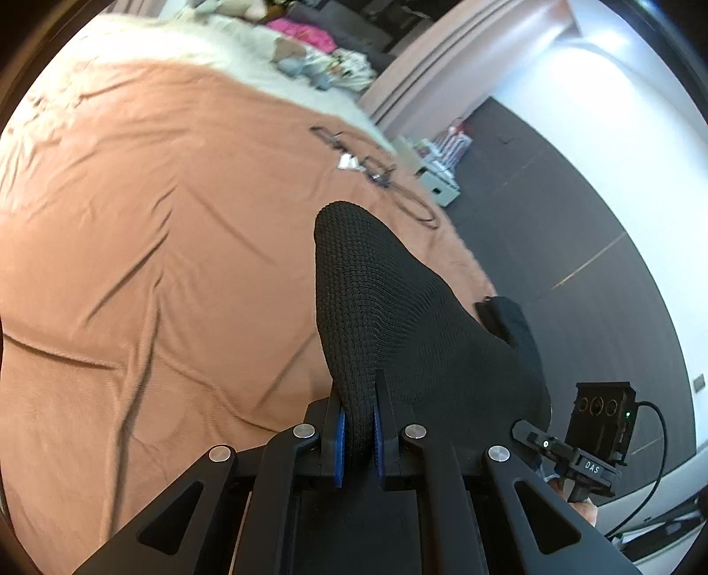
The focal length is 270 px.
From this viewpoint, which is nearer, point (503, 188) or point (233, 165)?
point (233, 165)

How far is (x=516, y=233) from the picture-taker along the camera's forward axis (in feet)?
4.386

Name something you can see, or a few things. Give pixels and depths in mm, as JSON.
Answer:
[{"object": "bed", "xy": [132, 221], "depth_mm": 222}]

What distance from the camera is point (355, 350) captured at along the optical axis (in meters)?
0.103

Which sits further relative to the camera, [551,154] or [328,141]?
[551,154]

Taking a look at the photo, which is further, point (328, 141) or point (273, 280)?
point (328, 141)

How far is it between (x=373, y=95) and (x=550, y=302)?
1.486 meters

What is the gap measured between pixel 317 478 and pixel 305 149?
591 millimetres

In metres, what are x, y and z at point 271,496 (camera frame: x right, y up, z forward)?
(-0.020, -0.044, 0.050)

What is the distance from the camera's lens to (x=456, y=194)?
1.564 metres

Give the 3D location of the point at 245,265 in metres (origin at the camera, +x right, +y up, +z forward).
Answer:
(-0.126, 0.046, 0.294)

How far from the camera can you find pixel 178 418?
171mm

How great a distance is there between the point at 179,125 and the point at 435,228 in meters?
0.620

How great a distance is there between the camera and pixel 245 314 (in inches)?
10.05

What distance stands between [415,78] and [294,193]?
1.337 metres

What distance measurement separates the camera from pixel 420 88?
45.30 inches

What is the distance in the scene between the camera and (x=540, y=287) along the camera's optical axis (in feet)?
4.090

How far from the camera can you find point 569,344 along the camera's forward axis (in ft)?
3.668
